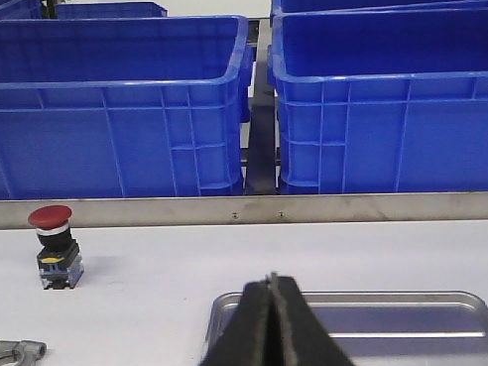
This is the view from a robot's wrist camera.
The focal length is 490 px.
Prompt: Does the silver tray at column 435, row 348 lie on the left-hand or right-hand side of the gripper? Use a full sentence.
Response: Relative to my fingers, the silver tray is on my right.

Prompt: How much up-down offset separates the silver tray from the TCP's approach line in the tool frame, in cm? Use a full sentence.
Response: The up/down offset of the silver tray from the tool axis, in the tool frame, is 18 centimetres down.

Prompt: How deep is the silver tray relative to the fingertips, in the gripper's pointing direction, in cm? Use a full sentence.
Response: Along the gripper's pointing direction, the silver tray lies ahead of the fingertips by 22 centimetres.

